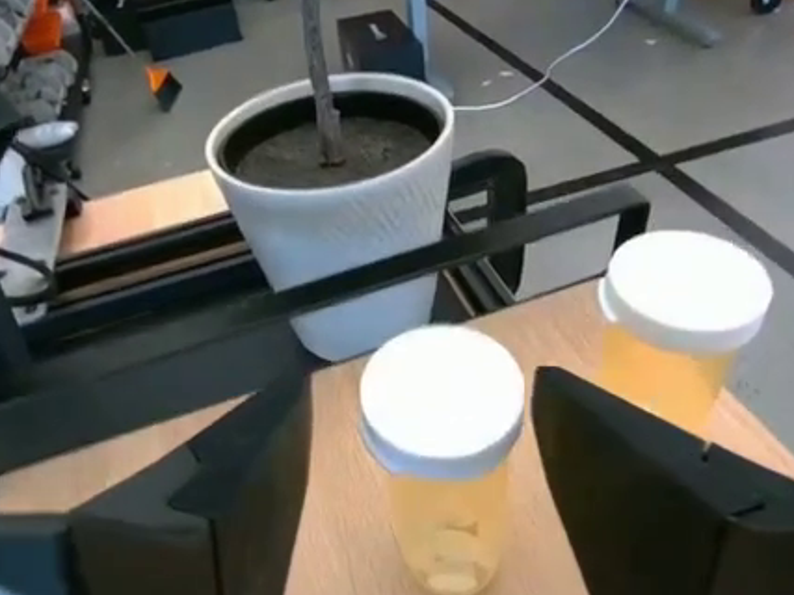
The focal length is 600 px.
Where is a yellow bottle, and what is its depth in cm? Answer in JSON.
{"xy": [443, 452], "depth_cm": 9.1}
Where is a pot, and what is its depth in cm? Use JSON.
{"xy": [335, 192], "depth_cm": 27.3}
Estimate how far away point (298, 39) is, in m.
3.25
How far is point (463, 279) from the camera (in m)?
0.42
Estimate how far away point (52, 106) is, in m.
2.48
